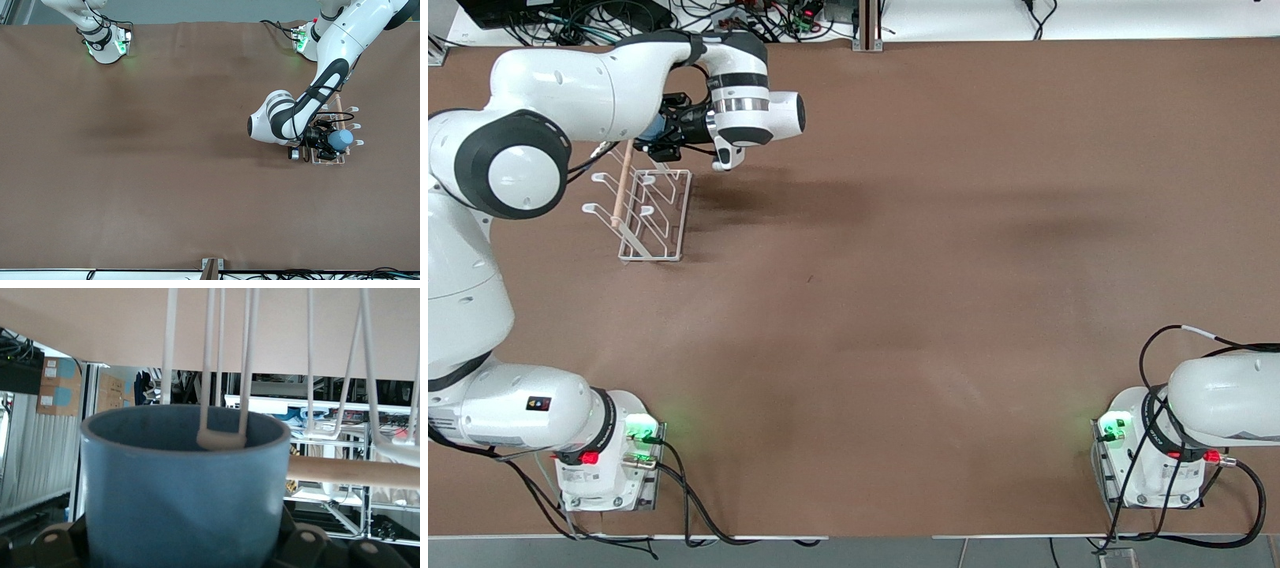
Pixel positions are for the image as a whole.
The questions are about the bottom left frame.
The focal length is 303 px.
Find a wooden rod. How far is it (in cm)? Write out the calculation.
Location: (370, 474)
Edge pixels: (371, 485), (373, 462)
Size in pixels = sqrt((373 - 371)**2 + (485 - 462)**2) = 23 px
Physical size ~ 1.3 cm
Depth = focal length * physical size / size in pixels = 303 * 1.3 / 23 = 17.1 cm
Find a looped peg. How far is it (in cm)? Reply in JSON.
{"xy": [222, 436], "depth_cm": 12.9}
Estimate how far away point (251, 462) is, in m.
0.080
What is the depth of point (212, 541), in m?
0.080
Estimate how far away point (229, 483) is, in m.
0.078
